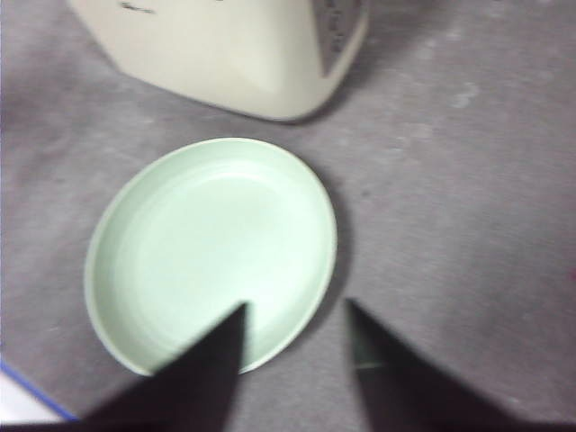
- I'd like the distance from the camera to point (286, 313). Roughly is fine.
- 31 cm
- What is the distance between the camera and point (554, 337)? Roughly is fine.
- 27 cm
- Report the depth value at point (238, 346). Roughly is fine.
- 10 cm
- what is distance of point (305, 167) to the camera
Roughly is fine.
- 33 cm
